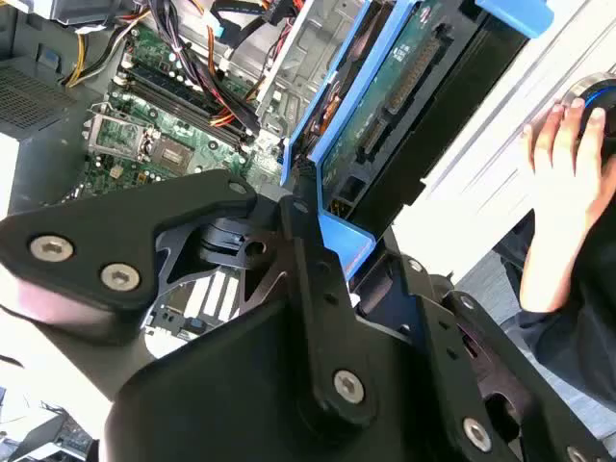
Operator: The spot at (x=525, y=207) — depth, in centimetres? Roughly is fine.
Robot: About 52cm
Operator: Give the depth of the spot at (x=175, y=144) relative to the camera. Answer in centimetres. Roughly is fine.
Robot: About 46cm
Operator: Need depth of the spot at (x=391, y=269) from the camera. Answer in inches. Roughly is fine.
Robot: About 5in
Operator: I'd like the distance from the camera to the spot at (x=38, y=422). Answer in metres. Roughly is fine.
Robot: About 2.02m
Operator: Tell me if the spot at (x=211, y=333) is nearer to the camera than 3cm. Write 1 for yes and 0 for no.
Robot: 0
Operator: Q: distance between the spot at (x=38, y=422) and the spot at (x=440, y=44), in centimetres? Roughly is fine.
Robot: About 265cm
